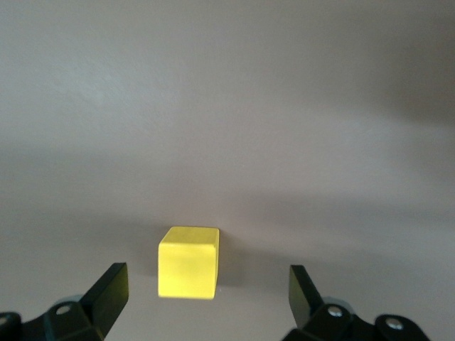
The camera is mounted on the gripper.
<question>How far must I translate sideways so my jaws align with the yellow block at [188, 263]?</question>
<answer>Estimate: 2.3 cm left.</answer>
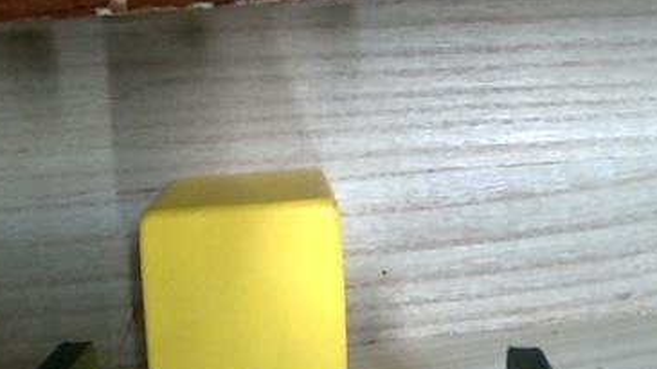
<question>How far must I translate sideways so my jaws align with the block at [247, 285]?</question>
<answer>Estimate: 1.5 cm left.</answer>
